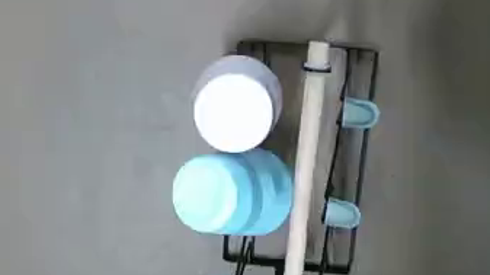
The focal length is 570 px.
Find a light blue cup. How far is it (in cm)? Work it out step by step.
Location: (226, 192)
Endpoints: (232, 154), (232, 233)
Span in the image = 233 - 154 = 79 px
Real span: about 5.9 cm
Depth = focal length * real span / span in the image = 570 * 5.9 / 79 = 42.6 cm
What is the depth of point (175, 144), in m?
0.58
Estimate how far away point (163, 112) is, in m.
0.57
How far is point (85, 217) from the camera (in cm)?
60.8
